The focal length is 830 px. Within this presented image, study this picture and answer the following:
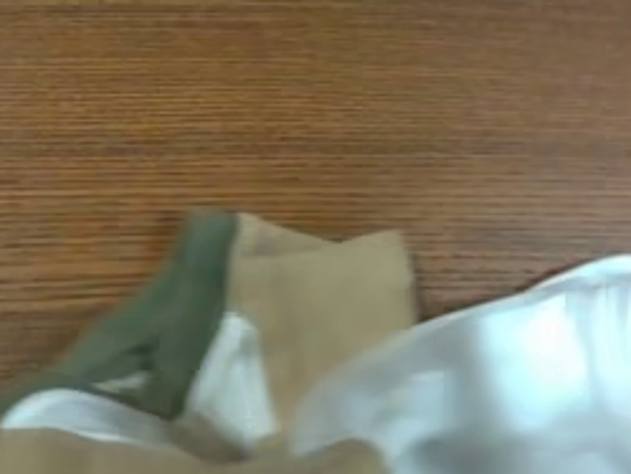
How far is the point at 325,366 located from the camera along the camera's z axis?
264 millimetres

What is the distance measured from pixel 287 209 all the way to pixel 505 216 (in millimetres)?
82

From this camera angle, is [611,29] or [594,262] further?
[611,29]

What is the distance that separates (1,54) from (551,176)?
204 millimetres

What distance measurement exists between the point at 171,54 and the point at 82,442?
0.470 feet

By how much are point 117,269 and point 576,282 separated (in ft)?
0.53

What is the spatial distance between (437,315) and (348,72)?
0.09m

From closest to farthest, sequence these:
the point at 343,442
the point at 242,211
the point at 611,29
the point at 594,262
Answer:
the point at 343,442 < the point at 242,211 < the point at 594,262 < the point at 611,29

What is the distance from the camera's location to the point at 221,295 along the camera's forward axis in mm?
262

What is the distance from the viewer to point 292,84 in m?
0.30

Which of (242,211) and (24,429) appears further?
(242,211)

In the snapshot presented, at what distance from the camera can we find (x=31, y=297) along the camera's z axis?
0.26 meters

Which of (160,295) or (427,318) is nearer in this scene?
(160,295)

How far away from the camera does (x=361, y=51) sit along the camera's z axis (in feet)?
1.03

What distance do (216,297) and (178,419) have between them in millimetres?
41

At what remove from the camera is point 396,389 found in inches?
10.36

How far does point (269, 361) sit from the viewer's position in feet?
0.85

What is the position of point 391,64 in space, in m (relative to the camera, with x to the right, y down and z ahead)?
(0.027, -0.063, 0.317)

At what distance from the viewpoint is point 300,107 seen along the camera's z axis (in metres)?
0.30

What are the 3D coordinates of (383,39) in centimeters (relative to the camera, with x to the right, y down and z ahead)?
(2.4, -7.3, 32.0)

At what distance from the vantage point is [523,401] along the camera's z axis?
0.28 m

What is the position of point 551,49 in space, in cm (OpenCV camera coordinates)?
(8.9, -7.2, 34.1)

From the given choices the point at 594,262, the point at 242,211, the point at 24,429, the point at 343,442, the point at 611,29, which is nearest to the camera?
the point at 24,429
